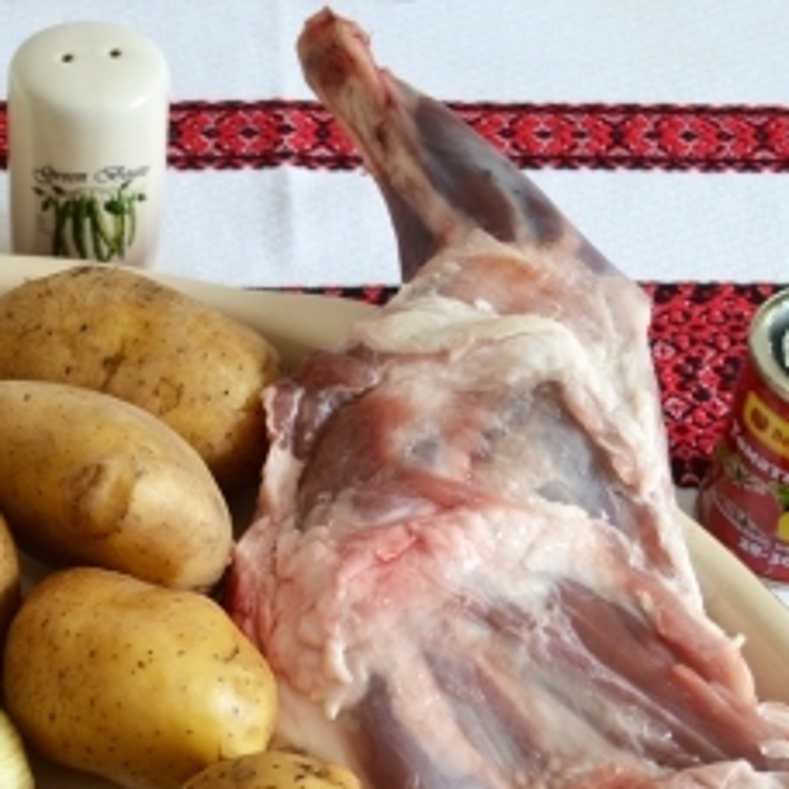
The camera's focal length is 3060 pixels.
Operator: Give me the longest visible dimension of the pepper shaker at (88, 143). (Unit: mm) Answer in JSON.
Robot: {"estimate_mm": 65}
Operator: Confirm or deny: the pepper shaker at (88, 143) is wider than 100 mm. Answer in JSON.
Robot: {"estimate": false}
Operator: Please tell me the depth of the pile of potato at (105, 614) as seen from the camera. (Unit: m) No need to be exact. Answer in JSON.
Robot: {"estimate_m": 0.72}
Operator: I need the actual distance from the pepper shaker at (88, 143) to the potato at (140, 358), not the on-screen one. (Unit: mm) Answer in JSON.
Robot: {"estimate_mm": 88}
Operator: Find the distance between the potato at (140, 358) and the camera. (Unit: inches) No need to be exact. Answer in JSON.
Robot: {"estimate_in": 31}
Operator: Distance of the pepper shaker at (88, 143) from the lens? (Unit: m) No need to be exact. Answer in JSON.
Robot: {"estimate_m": 0.83}
